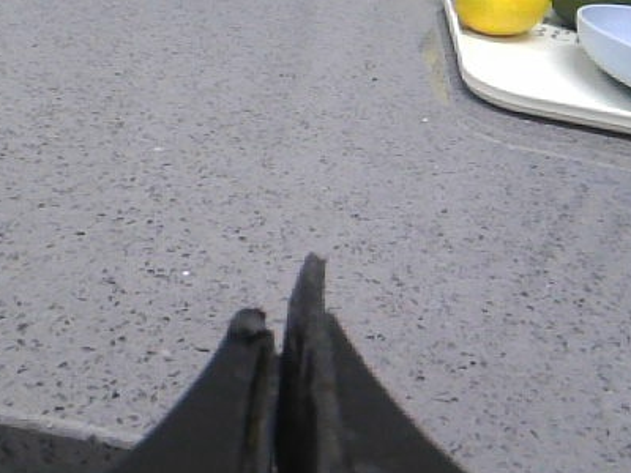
Please report the distance between the lens and the spot at pixel (597, 112). Use centimetres. Just the number.
41.9
If I'm looking through this camera, how far away is the spot at pixel (379, 147)? Use centimetres. Just the number.
35.7
Let me know whether the spot at pixel (2, 256) is farther from the camera than 9.8 cm.
Yes
Which is closer to where the photo was taken from, the spot at pixel (122, 317) or the spot at pixel (317, 185)?
spot at pixel (122, 317)
For this photo, is the spot at pixel (128, 219) or the spot at pixel (339, 171) closer to the camera?
spot at pixel (128, 219)
The spot at pixel (317, 185) is how far from the spot at pixel (128, 219)? Use centimetres. Just the number.
8.2
